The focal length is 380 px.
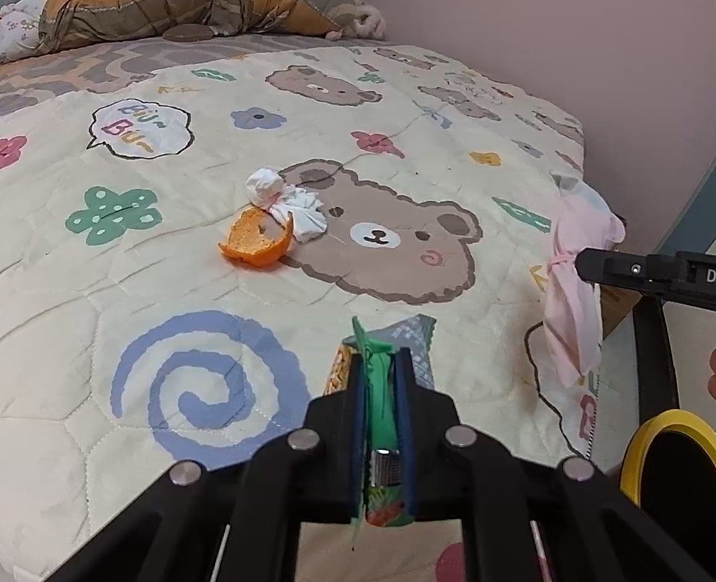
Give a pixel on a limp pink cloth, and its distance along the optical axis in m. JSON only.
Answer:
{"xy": [575, 309], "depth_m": 0.182}

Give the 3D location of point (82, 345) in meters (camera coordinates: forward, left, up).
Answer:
(0.192, 0.173, -0.036)

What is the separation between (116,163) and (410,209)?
0.33 m

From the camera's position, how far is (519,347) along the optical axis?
298 millimetres

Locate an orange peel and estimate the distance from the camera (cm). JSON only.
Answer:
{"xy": [256, 241], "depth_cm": 29.5}

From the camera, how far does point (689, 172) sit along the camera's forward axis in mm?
1150

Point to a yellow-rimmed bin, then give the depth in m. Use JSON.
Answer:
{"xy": [680, 424], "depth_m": 0.314}

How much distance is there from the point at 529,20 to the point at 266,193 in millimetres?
1587

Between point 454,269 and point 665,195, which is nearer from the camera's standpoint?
point 454,269

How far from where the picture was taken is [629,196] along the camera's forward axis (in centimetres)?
138.4

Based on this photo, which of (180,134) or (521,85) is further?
(521,85)

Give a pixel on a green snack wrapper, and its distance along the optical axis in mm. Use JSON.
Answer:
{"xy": [377, 396], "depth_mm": 105}

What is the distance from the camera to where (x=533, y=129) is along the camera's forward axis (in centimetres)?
90.8

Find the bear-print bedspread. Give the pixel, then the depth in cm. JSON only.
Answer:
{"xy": [67, 296], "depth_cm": 21.1}

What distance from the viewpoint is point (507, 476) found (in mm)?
62

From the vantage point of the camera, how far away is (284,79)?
2.175 ft

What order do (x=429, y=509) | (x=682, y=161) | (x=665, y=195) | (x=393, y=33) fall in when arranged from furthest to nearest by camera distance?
(x=393, y=33) → (x=665, y=195) → (x=682, y=161) → (x=429, y=509)

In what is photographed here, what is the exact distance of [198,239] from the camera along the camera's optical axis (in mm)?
294

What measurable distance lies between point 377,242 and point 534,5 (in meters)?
1.57

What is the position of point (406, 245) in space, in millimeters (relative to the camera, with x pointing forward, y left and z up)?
(356, -46, 43)

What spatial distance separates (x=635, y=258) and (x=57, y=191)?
46.9 centimetres

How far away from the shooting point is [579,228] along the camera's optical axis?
20.8 centimetres
